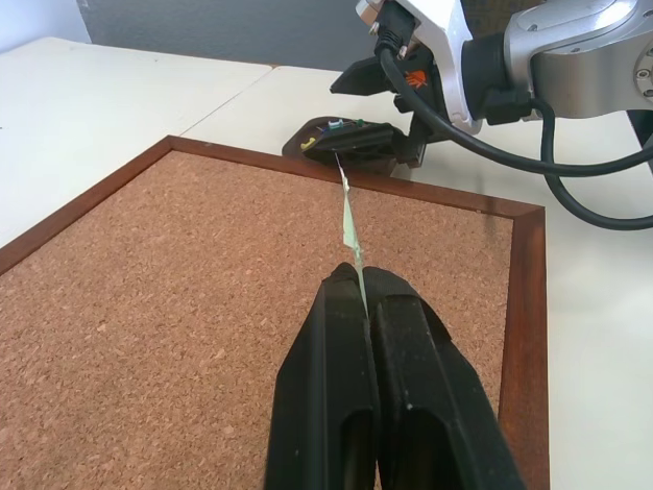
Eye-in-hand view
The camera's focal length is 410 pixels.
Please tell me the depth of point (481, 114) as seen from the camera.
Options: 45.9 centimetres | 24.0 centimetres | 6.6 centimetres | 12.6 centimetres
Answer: 24.0 centimetres
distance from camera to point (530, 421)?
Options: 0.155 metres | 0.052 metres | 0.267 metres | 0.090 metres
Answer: 0.155 metres
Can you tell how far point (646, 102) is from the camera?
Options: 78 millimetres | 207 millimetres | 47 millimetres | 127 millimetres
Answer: 207 millimetres
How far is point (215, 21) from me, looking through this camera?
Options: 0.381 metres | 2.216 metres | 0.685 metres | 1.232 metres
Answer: 0.685 metres
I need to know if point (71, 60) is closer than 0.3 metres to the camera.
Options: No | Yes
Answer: No
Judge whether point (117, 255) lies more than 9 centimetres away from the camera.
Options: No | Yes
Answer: Yes
